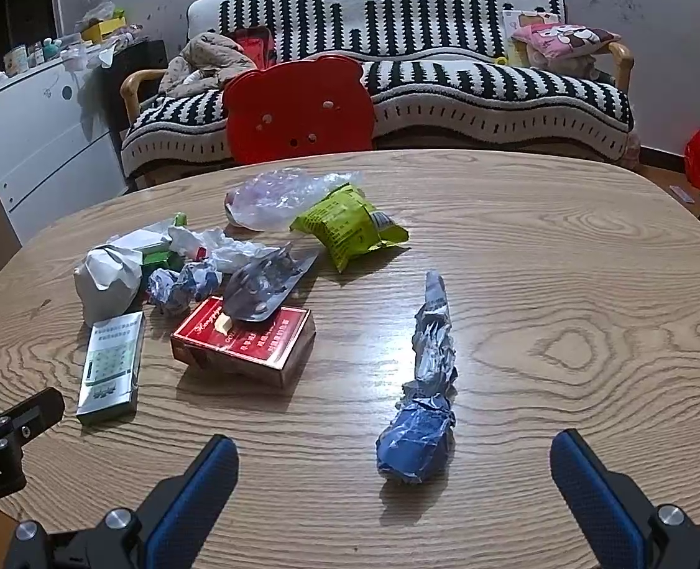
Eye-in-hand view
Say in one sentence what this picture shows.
A robot gripper is reaching over a table scattered with crumpled wrappers and small boxes in a living room.
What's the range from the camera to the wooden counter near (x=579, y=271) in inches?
11.7 inches.
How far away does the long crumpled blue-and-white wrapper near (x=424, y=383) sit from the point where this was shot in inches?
7.8 inches.
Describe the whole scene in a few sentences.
A rounded table holds a loose pile of empty packaging on the left and a single crumpled piece nearer the middle. Behind it are a chair and a long sofa with a patterned cover, with a cluttered cabinet off to the left. Dark gripper fingers show along the bottom edge.
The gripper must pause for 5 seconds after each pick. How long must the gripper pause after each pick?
5 seconds
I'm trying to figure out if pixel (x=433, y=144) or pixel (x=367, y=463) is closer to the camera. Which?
Pixel (x=367, y=463).
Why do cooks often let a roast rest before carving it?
Resting helps the meat hold on to its juices when it is cut.
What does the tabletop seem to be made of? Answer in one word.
Wood
